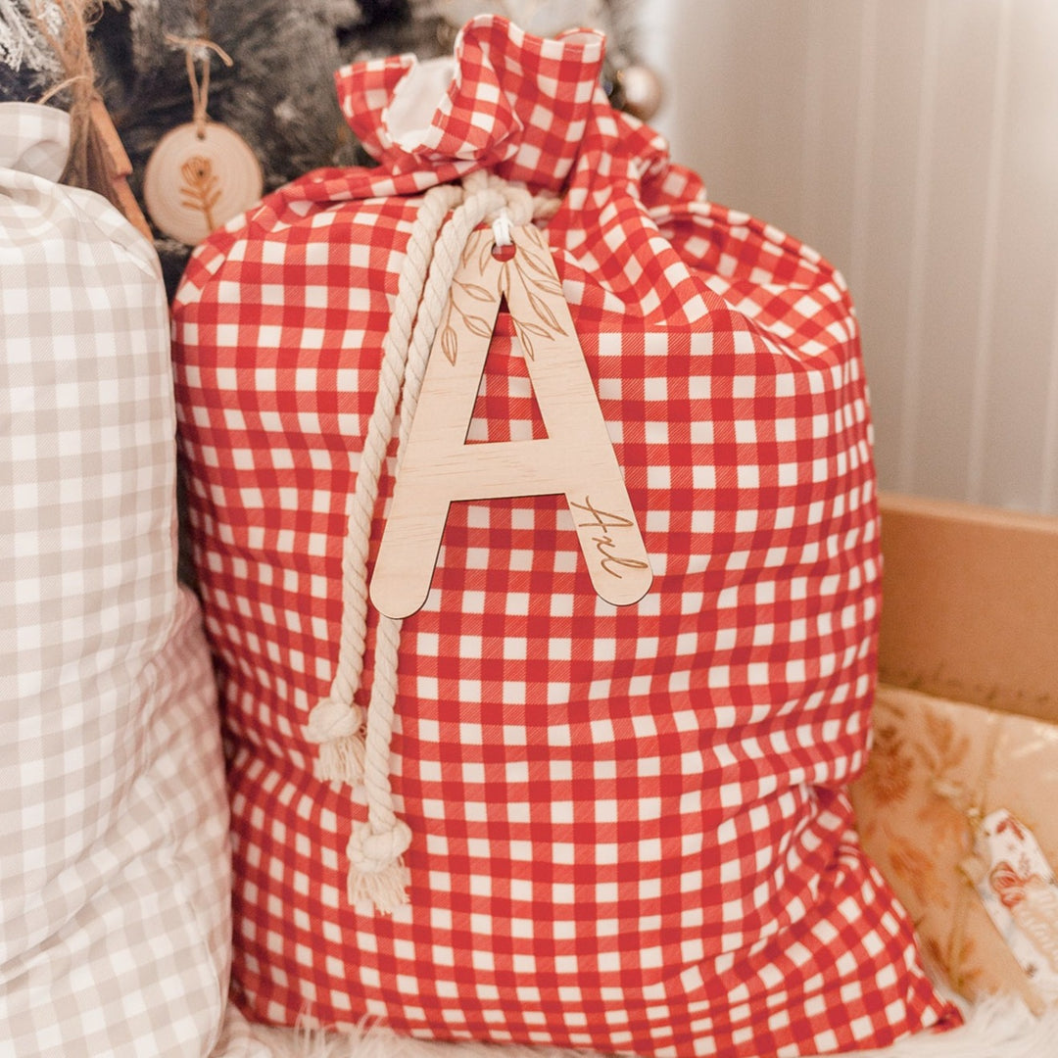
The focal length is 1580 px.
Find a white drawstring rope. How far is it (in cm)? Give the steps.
Position in the image: (395, 389)
Opposite edges: (353, 902), (448, 188)
Size in the image = √((448 - 353)² + (902 - 188)²) = 720 px
Actual size ≈ 34.0 cm
Depth = focal length · actual size / size in the image = 1580 · 34.0 / 720 = 74.6 cm
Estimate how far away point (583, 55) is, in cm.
80.2
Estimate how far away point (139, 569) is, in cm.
74.3
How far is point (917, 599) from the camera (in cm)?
91.0
